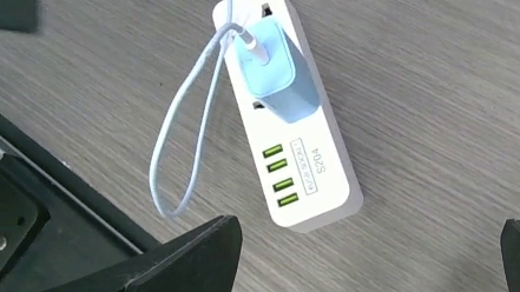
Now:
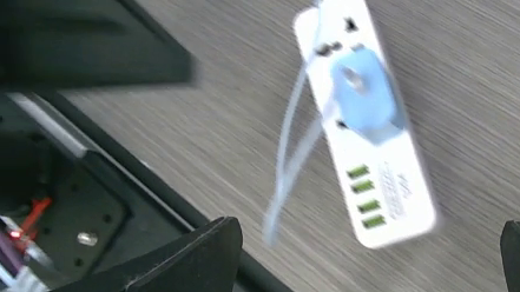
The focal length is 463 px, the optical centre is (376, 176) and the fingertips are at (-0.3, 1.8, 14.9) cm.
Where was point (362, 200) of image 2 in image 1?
[277, 179]
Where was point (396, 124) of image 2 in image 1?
[309, 100]
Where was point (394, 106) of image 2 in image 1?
[299, 74]
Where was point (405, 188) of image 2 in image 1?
[319, 164]
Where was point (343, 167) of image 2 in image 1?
[259, 148]
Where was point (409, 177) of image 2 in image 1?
[324, 152]
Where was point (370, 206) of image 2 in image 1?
[284, 184]
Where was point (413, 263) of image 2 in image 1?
[334, 246]
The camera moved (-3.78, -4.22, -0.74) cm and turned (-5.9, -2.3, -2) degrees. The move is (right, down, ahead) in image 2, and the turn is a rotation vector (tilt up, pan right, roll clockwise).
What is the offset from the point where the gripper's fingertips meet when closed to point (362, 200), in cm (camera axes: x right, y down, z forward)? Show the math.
Match in image 1: (277, 179)
Lens distortion: small
With the camera's turn undone = (277, 179) rotated by (5.9, 2.3, 2) degrees = (297, 128)
Disparity in y = 128 - 200 = -72 px
Pixels from centre = 128 - 176 = -48 px
Depth = (focal length × move down - pixels from centre × move ahead) / disparity = (463 × (-4.22) - (-48) × (-0.74)) / (-72) = (-1953.86 - 35.52) / (-72) = -1989.38 / (-72) = 27.6 cm
Right of the camera = (x - centre x) × depth / focal length = (362 - 376) × 27.6 / 463 = -0.8 cm
Down from the camera = (y - centre y) × depth / focal length = (200 - 176) × 27.6 / 463 = 1.4 cm
Offset = (right, down, depth) - fingertips = (-0.8, 1.4, 27.6) - (-0.3, 1.8, 14.9) = (-0.5, -0.4, 12.7) cm
Between the fingers? no
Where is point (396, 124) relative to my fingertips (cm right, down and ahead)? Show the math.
Match in image 1: (309, 100)
Lens distortion: small
With the camera's turn undone = (309, 100) rotated by (5.9, 2.3, 2) degrees = (330, 48)
Disparity in y = 48 - 124 = -76 px
Pixels from centre = 48 - 176 = -128 px
Depth = (focal length × move down - pixels from centre × move ahead) / disparity = (463 × (-4.22) - (-128) × (-0.74)) / (-76) = (-1953.86 - 94.72) / (-76) = -2048.58 / (-76) = 27.0 cm
Right of the camera = (x - centre x) × depth / focal length = (396 - 376) × 27.0 / 463 = 1.2 cm
Down from the camera = (y - centre y) × depth / focal length = (124 - 176) × 27.0 / 463 = -3.0 cm
Offset = (right, down, depth) - fingertips = (1.2, -3.0, 27.0) - (-0.3, 1.8, 14.9) = (1.5, -4.8, 12.1) cm
Between the fingers? no
